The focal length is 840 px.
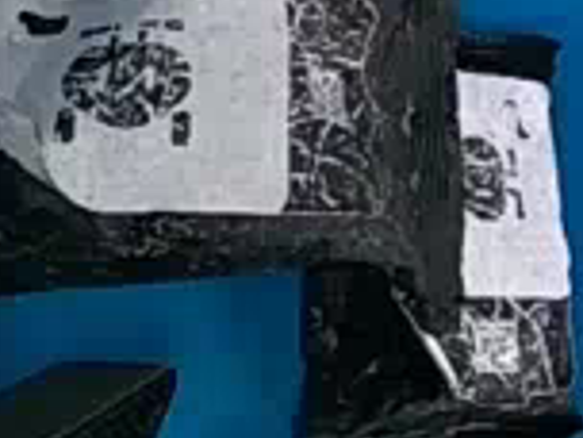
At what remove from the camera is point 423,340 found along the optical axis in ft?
0.70

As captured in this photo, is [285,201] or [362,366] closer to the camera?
[285,201]

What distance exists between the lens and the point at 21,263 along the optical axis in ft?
0.57

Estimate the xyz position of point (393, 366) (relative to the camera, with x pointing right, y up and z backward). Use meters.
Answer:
(0.027, -0.038, -0.220)

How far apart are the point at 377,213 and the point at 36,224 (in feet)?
0.23

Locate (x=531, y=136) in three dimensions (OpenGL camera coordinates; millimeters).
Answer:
(72, 24, -241)

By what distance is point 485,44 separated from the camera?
0.836 ft

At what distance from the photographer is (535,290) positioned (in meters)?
0.23

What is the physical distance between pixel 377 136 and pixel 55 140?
2.78 inches

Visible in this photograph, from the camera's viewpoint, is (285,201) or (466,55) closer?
(285,201)

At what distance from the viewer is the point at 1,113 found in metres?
0.17

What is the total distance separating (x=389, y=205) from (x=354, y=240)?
0.047 ft

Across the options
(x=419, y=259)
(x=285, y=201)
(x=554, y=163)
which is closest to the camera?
(x=285, y=201)

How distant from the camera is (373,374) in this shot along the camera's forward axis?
0.22 metres

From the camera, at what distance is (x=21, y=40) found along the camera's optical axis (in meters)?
0.18

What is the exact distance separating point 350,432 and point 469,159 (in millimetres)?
79

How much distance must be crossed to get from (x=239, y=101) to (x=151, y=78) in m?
0.02

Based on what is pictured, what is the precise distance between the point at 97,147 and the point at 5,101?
0.065 feet

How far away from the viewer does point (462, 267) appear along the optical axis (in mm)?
215

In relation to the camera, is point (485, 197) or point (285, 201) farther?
point (485, 197)

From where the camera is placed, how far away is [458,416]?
0.22 meters

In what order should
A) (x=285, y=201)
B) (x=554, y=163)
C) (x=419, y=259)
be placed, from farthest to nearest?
1. (x=554, y=163)
2. (x=419, y=259)
3. (x=285, y=201)

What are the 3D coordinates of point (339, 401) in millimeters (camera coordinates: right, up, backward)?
(14, -48, -228)
